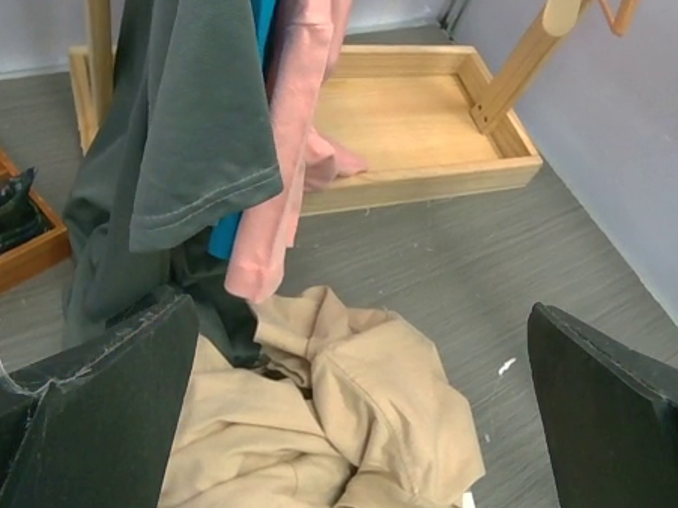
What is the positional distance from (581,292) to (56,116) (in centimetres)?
67.7

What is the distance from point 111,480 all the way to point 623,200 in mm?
891

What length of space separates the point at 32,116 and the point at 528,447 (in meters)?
0.659

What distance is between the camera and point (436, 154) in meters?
0.812

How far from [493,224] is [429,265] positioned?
0.129 metres

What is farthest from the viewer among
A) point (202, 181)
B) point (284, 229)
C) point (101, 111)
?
point (101, 111)

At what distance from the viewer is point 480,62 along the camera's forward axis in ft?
2.905

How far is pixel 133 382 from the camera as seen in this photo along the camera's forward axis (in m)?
0.112

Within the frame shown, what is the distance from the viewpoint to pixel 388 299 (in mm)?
673

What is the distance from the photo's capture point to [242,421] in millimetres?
412

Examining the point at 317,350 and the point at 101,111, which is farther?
the point at 101,111

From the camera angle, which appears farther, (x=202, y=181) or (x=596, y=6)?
(x=596, y=6)

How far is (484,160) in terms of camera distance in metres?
0.834

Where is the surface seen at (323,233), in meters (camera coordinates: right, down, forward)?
(-0.017, -0.024, 0.697)

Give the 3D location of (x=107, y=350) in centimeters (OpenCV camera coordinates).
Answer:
(-4.1, 1.7, 10.8)

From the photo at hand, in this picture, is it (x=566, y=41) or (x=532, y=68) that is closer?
(x=532, y=68)

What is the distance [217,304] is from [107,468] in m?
0.425

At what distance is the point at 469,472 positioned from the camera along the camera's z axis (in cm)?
45.2

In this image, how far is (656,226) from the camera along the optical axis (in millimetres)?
822

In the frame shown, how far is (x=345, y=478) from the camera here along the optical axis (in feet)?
1.508

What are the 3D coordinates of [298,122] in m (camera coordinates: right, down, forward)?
(-0.022, -0.073, 0.329)

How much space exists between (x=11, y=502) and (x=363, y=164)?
68.9cm

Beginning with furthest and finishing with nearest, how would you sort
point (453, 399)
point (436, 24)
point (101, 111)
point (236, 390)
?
point (436, 24) > point (101, 111) > point (453, 399) > point (236, 390)
